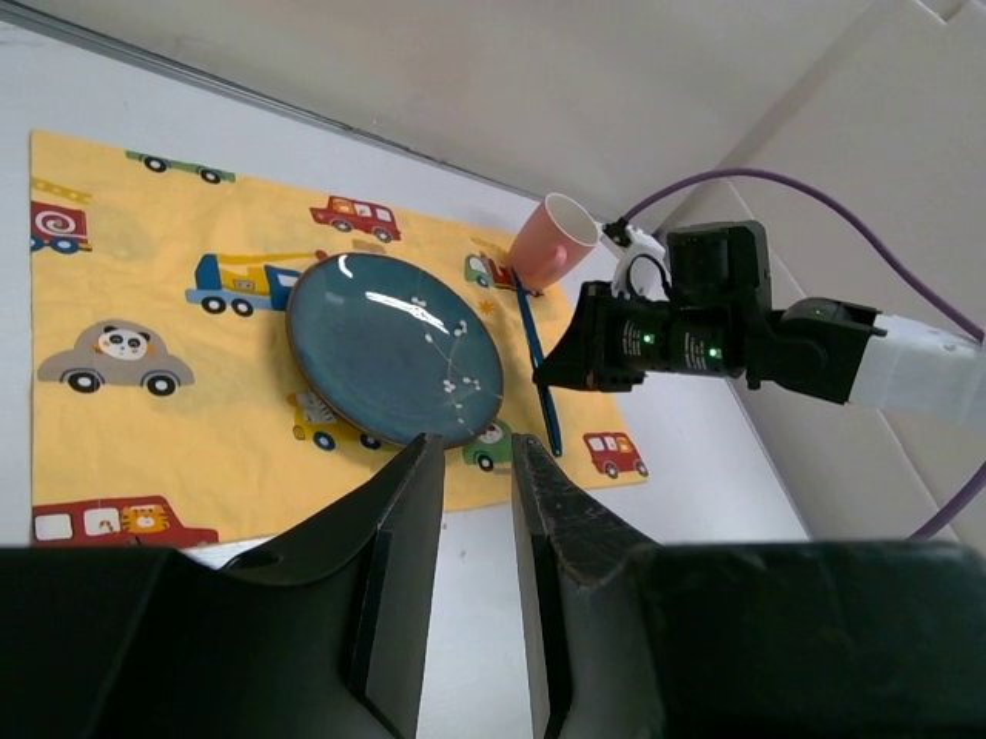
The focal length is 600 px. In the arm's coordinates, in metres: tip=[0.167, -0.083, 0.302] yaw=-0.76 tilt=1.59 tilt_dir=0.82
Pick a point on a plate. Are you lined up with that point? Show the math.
Plate: at (389, 345)
Going straight down, the gripper lands at: (211, 693)
Gap right in the picture ≈ 0.069 m
Gap up in the picture ≈ 0.302 m
Picture right, in the arm's axes = (cos(yaw), sin(yaw)) = (cos(-0.76), sin(-0.76)) = (0.725, -0.689)
Picture up, in the arm's axes = (-sin(yaw), cos(yaw)) = (0.689, 0.725)
Move = gap right × picture right + gap up × picture up = 0.069 × (0.725, -0.689) + 0.302 × (0.689, 0.725) = (0.258, 0.171) m
New position = tip + move = (0.167, -0.083) + (0.258, 0.171) = (0.425, 0.088) m
Distance to move = √(0.258² + 0.171²) = 0.310 m
Lined up (within 0.02 m)? 0.310 ≥ 0.02, so no
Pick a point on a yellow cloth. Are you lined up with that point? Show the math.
Yellow cloth: at (187, 462)
Going straight down, the gripper lands at: (211, 693)
Gap right in the picture ≈ -0.056 m
Gap up in the picture ≈ 0.136 m
Picture right, in the arm's axes = (cos(yaw), sin(yaw)) = (cos(-0.76), sin(-0.76)) = (0.725, -0.689)
Picture up, in the arm's axes = (-sin(yaw), cos(yaw)) = (0.689, 0.725)
Move = gap right × picture right + gap up × picture up = -0.056 × (0.725, -0.689) + 0.136 × (0.689, 0.725) = (0.053, 0.137) m
New position = tip + move = (0.167, -0.083) + (0.053, 0.137) = (0.220, 0.054) m
Distance to move = √(0.053² + 0.137²) = 0.147 m
Lined up (within 0.02 m)? 0.147 ≥ 0.02, so no
